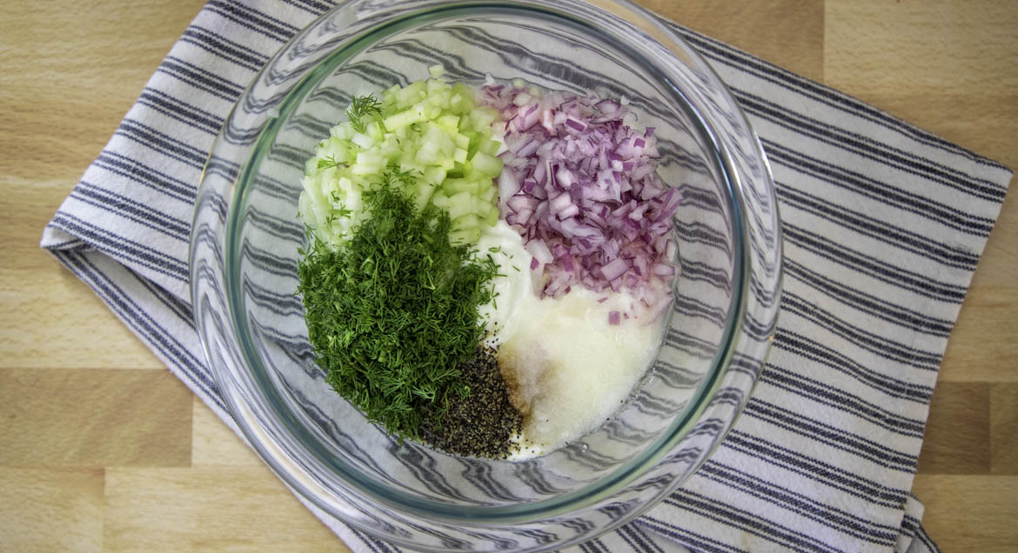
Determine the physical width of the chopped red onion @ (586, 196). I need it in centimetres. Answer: That'd be about 5.4 cm.
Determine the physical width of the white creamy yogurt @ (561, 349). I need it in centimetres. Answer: That'd be about 5.5 cm.
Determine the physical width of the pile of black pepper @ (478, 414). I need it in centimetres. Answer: That'd be about 3.6 cm.
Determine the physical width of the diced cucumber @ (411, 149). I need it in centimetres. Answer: That'd be about 6.7 cm.
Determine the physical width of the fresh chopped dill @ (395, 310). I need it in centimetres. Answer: That'd be about 6.2 cm.
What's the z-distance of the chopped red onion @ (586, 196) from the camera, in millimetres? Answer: I'd estimate 375 mm.
